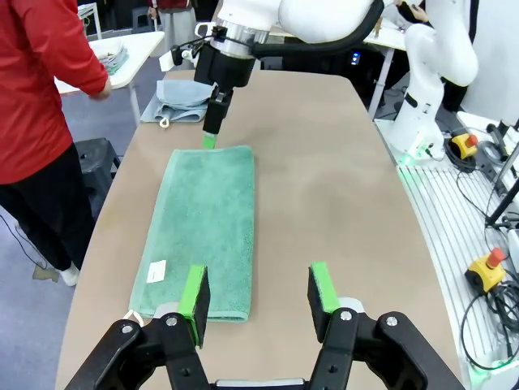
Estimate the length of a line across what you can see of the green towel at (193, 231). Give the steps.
Physical size ~ 17.5 cm
Edges: (149, 229), (253, 234)
Apparent size = sqrt((253 - 149)**2 + (234 - 229)**2) = 104 px
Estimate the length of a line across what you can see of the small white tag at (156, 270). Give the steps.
Physical size ~ 3.2 cm
Edges: (155, 282), (157, 261)
Apparent size = sqrt((157 - 155)**2 + (282 - 261)**2) = 21 px
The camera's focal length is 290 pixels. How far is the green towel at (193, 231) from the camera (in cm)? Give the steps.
Depth = focal length * physical size / apparent size = 290 * 17.5 / 104 = 48.8 cm
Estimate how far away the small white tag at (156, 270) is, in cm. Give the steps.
Depth = focal length * physical size / apparent size = 290 * 3.2 / 21 = 44.2 cm
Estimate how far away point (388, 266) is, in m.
0.45
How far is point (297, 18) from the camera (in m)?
0.37
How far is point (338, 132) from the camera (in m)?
0.68
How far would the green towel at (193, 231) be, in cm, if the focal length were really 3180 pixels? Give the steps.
Depth = focal length * physical size / apparent size = 3180 * 17.5 / 104 = 535.1 cm
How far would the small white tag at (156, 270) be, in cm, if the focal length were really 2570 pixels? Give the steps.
Depth = focal length * physical size / apparent size = 2570 * 3.2 / 21 = 391.6 cm
